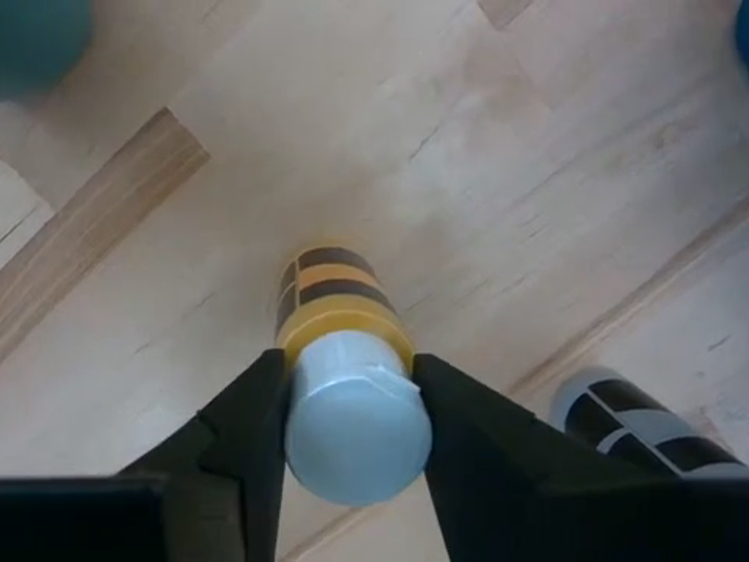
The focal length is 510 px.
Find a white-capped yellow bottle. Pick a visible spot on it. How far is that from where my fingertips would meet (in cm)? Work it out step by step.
Where the fingertips would meet: at (350, 374), depth ≈ 11.0 cm
White-capped yellow bottle: at (359, 423), depth ≈ 8.9 cm
Forward = object depth − fingertip depth = 8.9 − 11.0 = -2.1 cm
Right of the fingertips ≈ 0.0 cm
Down from the fingertips ≈ 0.5 cm
Total distance = √(forward² + right² + down²) = √((-2.1)² + 0.0² + 0.5²) = 2.2 cm
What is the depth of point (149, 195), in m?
0.18
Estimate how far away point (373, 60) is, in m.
0.17
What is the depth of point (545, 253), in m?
0.18
